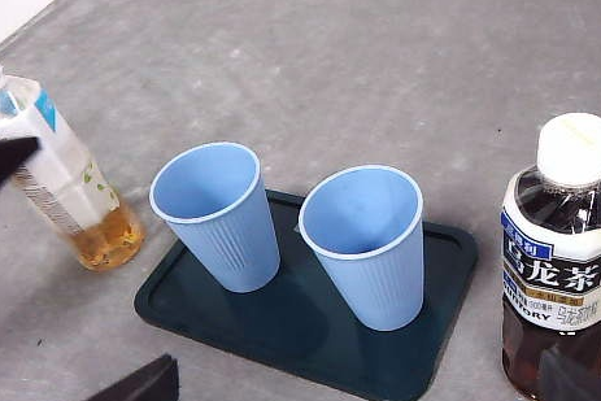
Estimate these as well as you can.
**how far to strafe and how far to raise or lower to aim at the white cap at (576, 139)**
92 millimeters right and 18 millimeters up should do it.

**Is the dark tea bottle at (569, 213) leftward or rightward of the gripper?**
Looks like right.

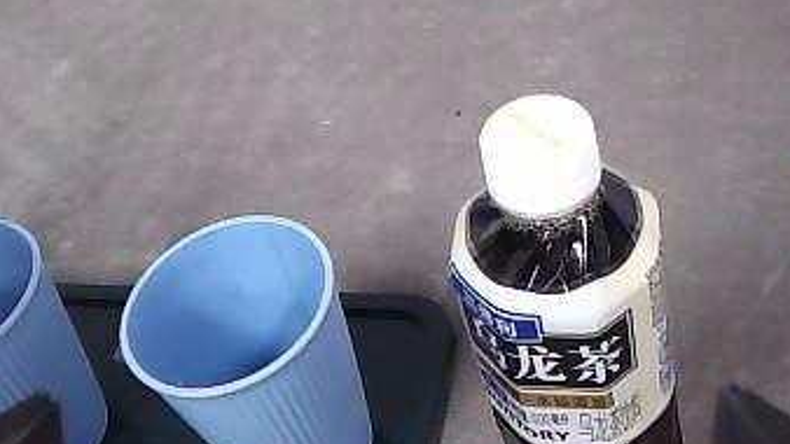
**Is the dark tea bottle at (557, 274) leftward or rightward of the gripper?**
Looks like right.

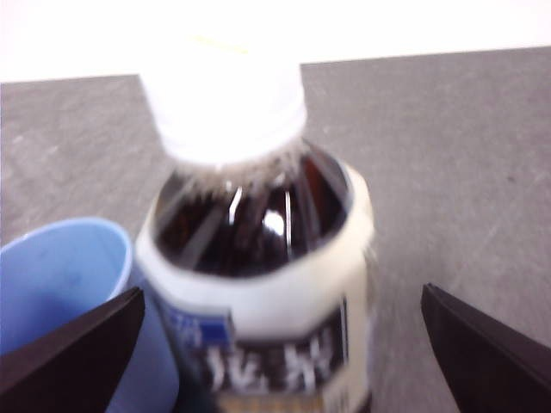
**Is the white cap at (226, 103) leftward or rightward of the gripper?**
Looks like left.

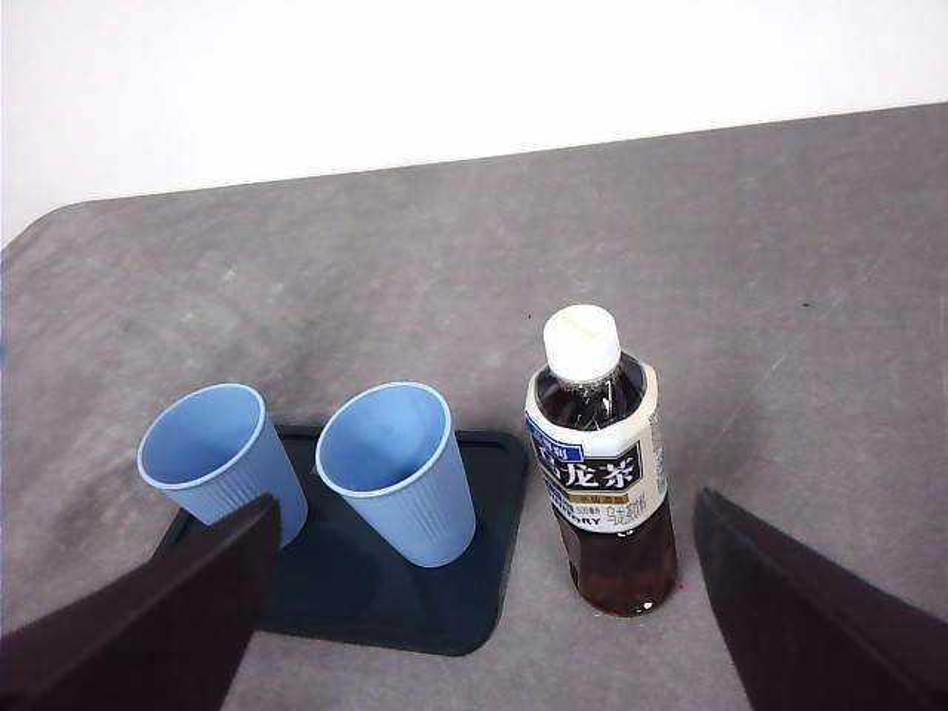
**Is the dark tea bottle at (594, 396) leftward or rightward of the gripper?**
Looks like right.

